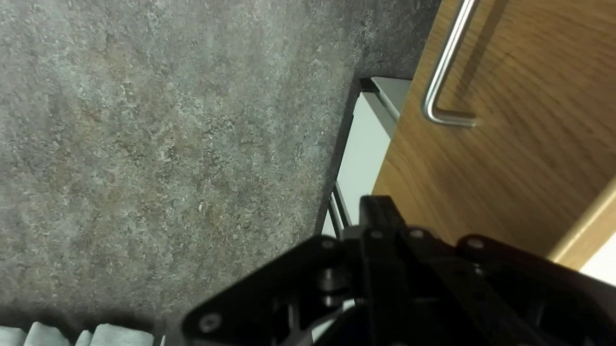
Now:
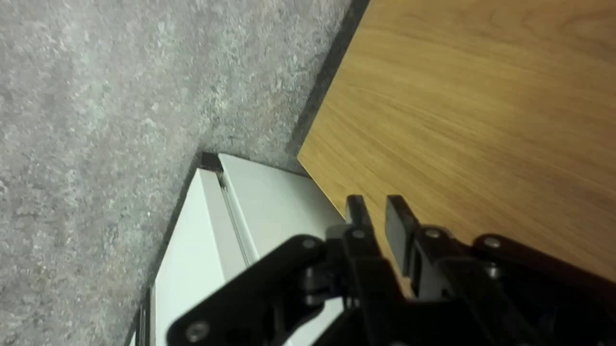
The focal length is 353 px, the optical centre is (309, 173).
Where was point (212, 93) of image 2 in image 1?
[362, 28]
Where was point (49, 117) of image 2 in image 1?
[252, 72]
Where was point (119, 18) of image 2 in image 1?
out of view
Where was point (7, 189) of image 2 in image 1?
[234, 126]
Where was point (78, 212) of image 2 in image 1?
[276, 137]
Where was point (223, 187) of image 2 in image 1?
[384, 104]
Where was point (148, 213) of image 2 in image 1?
[322, 132]
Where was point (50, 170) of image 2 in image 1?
[257, 110]
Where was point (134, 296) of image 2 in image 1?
[317, 194]
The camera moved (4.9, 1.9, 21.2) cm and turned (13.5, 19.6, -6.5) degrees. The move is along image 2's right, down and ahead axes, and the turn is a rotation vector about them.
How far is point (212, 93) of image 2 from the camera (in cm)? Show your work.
In image 1: (362, 28)
Lens distortion: small
With the camera's turn undone = (362, 28) rotated by (-13.5, -19.6, 6.5) degrees = (251, 118)
Parallax in x = 251 − 212 = 39 px
Pixels from centre = 251 − 309 = -58 px
Depth = (focal length × move right − pixels from centre × move ahead) / parallax = (353 × 4.9 − (-58) × 21.2) / 39 = (1729.7 − (-1229.6)) / 39 = 2959.3 / 39 = 75.9 cm
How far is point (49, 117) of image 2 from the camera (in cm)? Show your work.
In image 1: (252, 72)
Lens distortion: small
With the camera's turn undone = (252, 72) rotated by (-13.5, -19.6, 6.5) degrees = (129, 138)
Parallax in x = 129 − 49 = 80 px
Pixels from centre = 129 − 309 = -180 px
Depth = (focal length × move right − pixels from centre × move ahead) / parallax = (353 × 4.9 − (-180) × 21.2) / 80 = (1729.7 − (-3816)) / 80 = 5545.7 / 80 = 69.3 cm
